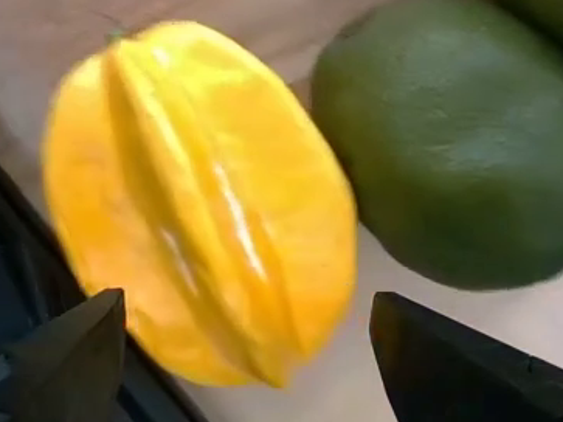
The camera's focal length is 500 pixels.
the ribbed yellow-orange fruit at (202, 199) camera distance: 12.3 cm
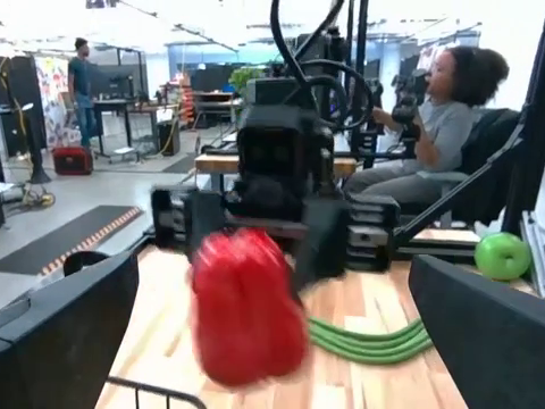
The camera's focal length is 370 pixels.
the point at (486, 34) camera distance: 430.1 cm
